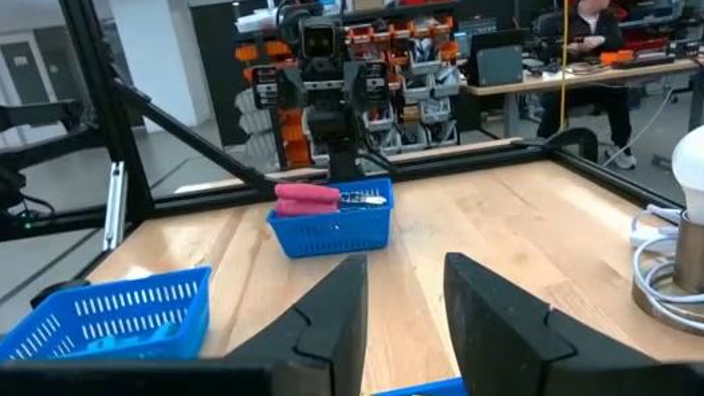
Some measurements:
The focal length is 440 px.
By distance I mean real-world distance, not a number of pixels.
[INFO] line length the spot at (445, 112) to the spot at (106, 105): 183 cm
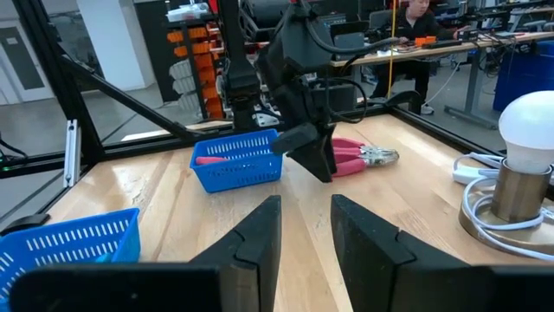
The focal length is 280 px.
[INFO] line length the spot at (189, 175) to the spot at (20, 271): 27 cm
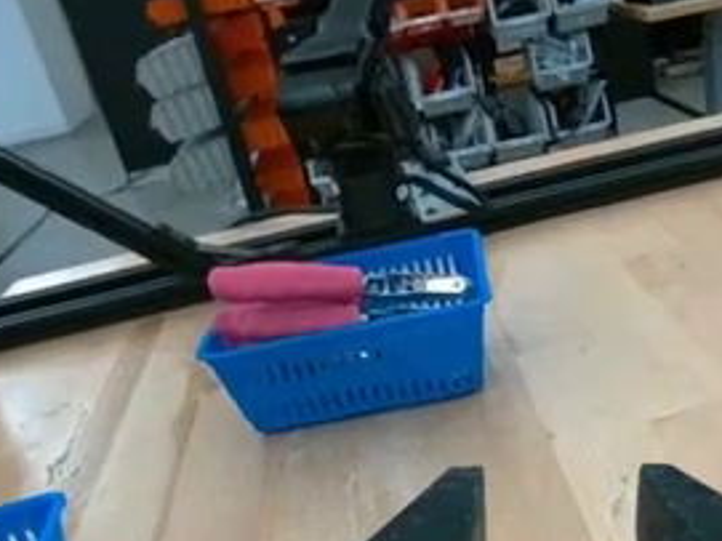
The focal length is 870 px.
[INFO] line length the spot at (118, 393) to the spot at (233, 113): 221 cm
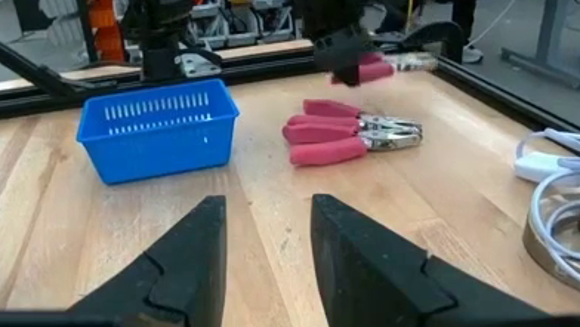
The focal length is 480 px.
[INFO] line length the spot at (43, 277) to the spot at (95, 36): 247 cm
